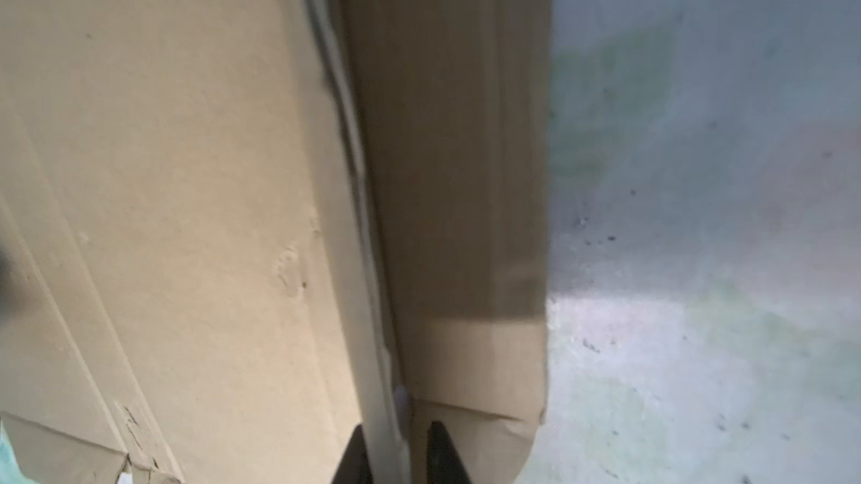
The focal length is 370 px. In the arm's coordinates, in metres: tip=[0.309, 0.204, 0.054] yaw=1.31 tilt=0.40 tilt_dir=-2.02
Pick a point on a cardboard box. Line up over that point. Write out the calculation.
Cardboard box: pixel (118, 50)
Where the gripper would land: (433, 344)
Error right in the image: about -0.094 m
Error up in the image: about 0.087 m
Image right, in the arm's axes = (cos(yaw), sin(yaw)) = (cos(1.31), sin(1.31)) = (0.258, 0.966)
Image up, in the arm's axes = (-sin(yaw), cos(yaw)) = (-0.966, 0.258)
Move = error right * image right + error up * image up = -0.094 * (0.258, 0.966) + 0.087 * (-0.966, 0.258) = (-0.108, -0.068) m
Goal = tip + move = (0.309, 0.204) + (-0.108, -0.068) = (0.201, 0.136) m
Length of the move = sqrt((-0.108)^2 + (-0.068)^2) = 0.128 m
Lined up already (within 0.02 m)? 0.128 >= 0.02, so no
